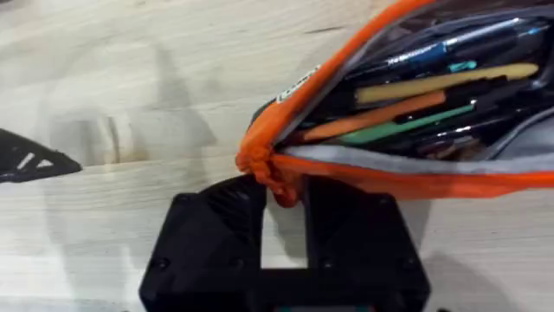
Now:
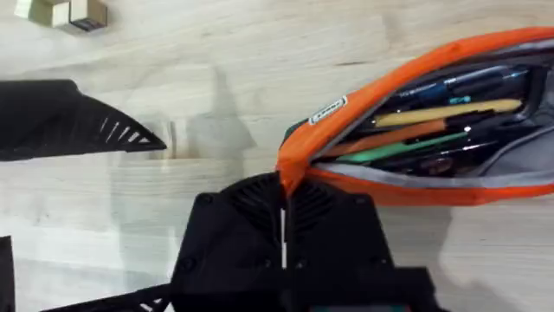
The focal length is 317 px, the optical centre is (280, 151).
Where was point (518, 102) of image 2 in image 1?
[536, 66]
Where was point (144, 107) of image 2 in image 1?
[74, 102]
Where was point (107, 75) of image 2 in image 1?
[21, 64]
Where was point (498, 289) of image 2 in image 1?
[513, 289]
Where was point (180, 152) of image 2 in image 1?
[124, 154]
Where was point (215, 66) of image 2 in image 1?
[157, 43]
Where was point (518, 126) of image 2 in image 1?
[537, 96]
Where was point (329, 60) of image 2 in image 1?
[298, 27]
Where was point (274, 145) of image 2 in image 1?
[238, 136]
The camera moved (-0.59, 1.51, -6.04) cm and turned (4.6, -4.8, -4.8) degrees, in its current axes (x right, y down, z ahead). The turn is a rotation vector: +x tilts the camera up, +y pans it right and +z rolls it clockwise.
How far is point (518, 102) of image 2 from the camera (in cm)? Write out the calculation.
In image 1: (536, 66)
Lens distortion: small
Corrected for the turn = (536, 66) rotated by (-4.6, 4.8, 4.8) degrees = (584, 111)
Disparity in x = 584 − 518 = 66 px
Pixels from centre = 584 − 280 = 304 px
Depth = (focal length × move right − pixels from centre × move ahead) / disparity = (317 × (-0.59) − 304 × (-6.04)) / 66 = (-187.03 − (-1836.16)) / 66 = 1649.13 / 66 = 25.0 cm
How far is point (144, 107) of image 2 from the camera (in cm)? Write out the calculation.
In image 1: (74, 102)
Lens distortion: small
Corrected for the turn = (74, 102) rotated by (-4.6, 4.8, 4.8) degrees = (115, 115)
Disparity in x = 115 − 144 = -29 px
Pixels from centre = 115 − 280 = -165 px
Depth = (focal length × move right − pixels from centre × move ahead) / disparity = (317 × (-0.59) − (-165) × (-6.04)) / (-29) = (-187.03 − 996.6) / (-29) = -1183.63 / (-29) = 40.8 cm
